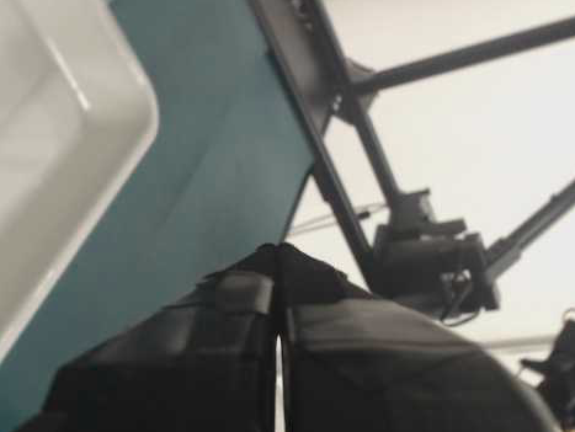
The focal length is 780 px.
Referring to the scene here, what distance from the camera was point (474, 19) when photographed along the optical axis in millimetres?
1347

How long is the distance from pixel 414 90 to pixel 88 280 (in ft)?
3.60

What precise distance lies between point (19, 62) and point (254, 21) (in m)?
0.33

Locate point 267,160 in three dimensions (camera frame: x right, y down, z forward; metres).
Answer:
(-0.018, -0.051, 0.722)

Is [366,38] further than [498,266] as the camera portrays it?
Yes

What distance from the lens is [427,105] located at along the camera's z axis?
147.4 cm

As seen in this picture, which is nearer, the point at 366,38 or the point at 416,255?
the point at 416,255

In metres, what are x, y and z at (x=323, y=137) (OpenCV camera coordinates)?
(0.038, -0.084, 0.835)

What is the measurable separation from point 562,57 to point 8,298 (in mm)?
1228

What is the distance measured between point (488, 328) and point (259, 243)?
1.09 m

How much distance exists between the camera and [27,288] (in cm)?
38.5

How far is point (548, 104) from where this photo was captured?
1.43m

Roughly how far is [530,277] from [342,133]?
75.5 cm

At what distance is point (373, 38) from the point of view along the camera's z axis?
139.3 cm

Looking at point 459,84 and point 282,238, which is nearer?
point 282,238

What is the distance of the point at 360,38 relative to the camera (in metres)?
1.40

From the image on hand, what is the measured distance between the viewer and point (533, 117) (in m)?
1.45

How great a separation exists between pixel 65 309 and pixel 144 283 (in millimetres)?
80

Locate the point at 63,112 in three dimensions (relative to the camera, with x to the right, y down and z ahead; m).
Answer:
(-0.138, -0.064, 0.481)

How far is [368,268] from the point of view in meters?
0.89

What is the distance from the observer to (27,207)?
43.6cm
